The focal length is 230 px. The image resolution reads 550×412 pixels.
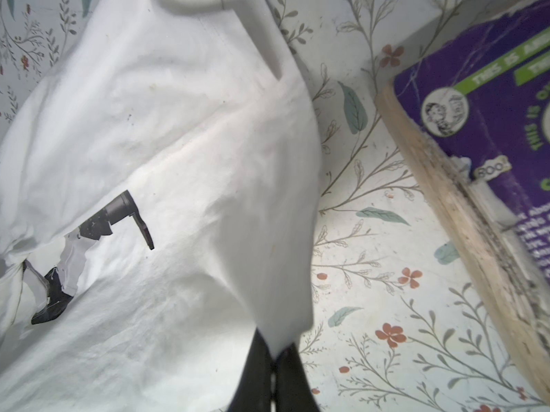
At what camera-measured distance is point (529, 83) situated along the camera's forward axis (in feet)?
0.35

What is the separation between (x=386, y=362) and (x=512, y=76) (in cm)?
18.9

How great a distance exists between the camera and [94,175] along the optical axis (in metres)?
0.24

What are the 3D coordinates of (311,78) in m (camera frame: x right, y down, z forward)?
(0.026, -0.085, 0.162)

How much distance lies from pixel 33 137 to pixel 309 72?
0.31 metres

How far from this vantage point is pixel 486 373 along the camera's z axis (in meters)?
0.16

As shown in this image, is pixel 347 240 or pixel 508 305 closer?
pixel 508 305

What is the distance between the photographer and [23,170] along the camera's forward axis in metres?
0.28

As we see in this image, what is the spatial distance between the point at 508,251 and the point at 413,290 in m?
0.06

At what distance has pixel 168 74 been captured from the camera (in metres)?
0.19

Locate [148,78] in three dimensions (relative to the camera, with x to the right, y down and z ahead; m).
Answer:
(-0.107, -0.101, 0.194)

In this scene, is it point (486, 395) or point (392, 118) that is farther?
point (486, 395)

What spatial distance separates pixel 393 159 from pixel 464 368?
148 mm

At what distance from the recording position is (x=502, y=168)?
0.375ft

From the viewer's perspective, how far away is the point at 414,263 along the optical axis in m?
0.16

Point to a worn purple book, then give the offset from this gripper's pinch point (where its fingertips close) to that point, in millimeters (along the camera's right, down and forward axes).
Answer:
[528,179], offset (124, -61, 16)

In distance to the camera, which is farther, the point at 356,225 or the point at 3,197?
the point at 3,197

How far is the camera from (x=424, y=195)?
153 millimetres
